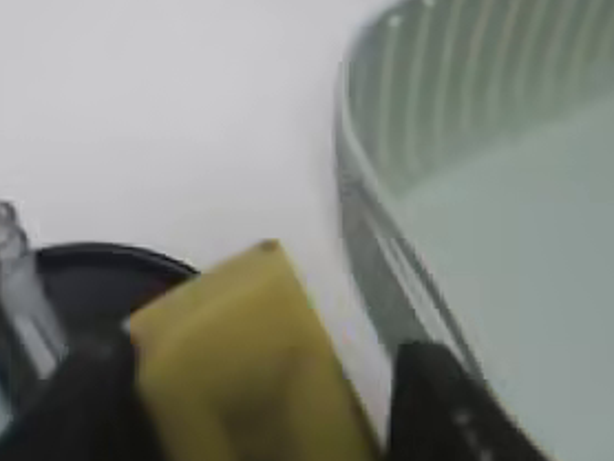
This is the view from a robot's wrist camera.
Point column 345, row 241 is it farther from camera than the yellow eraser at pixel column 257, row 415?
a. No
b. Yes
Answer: b. Yes
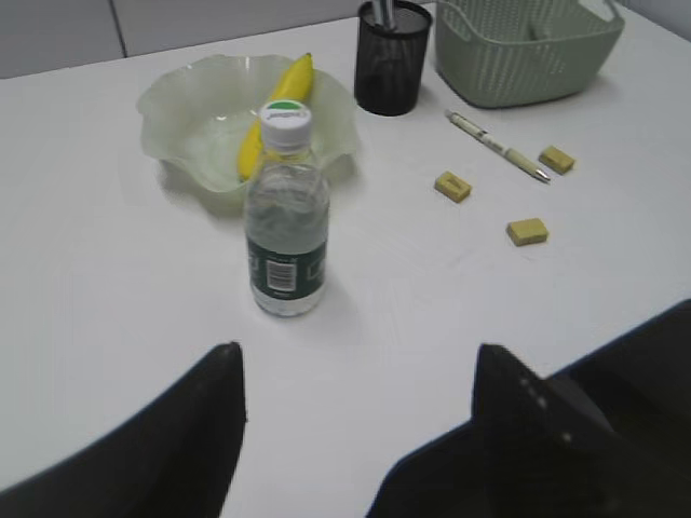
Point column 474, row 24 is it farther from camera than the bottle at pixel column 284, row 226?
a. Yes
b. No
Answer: a. Yes
